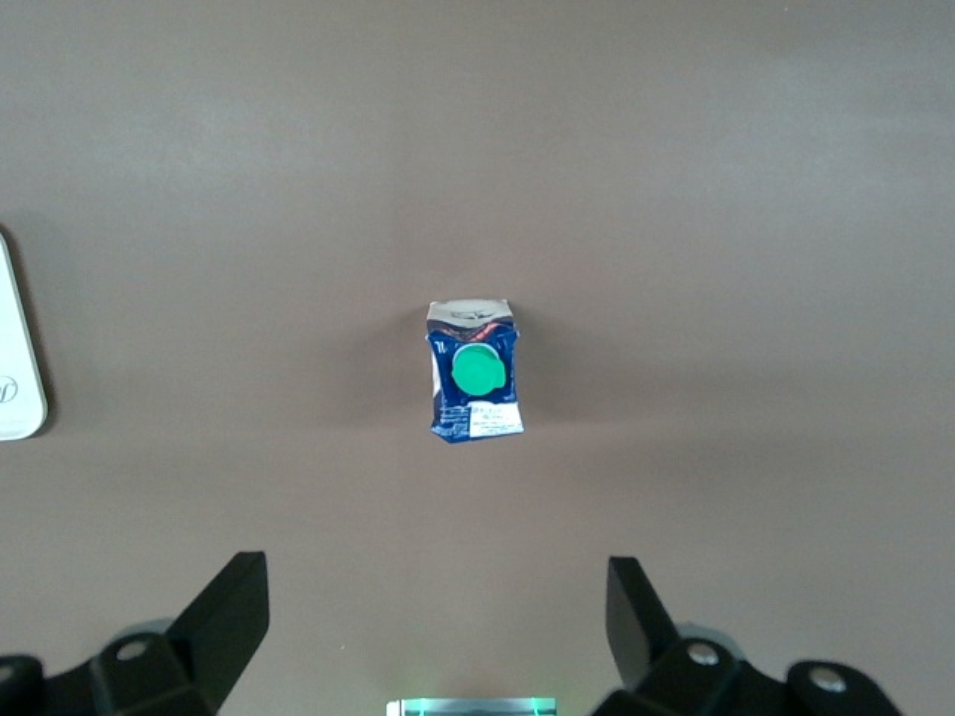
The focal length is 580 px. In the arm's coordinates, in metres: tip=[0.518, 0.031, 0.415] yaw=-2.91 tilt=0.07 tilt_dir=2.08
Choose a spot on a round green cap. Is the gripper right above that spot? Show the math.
Round green cap: pixel (479, 373)
Where the gripper would land: (455, 388)
Offset right in the picture ≈ 0.016 m
Offset up in the picture ≈ 0.011 m
Picture right, in the arm's axes = (cos(yaw), sin(yaw)) = (cos(-2.91), sin(-2.91)) = (-0.973, -0.230)
Picture up, in the arm's axes = (-sin(yaw), cos(yaw)) = (0.230, -0.973)
Move = offset right × picture right + offset up × picture up = 0.016 × (-0.973, -0.230) + 0.011 × (0.230, -0.973) = (-0.013, -0.014) m
New position = tip + move = (0.518, 0.031) + (-0.013, -0.014) = (0.505, 0.017) m
Distance to move = √((-0.013)² + (-0.014)²) = 0.019 m
Lined up (within 0.02 m)? 0.019 < 0.02, so yes
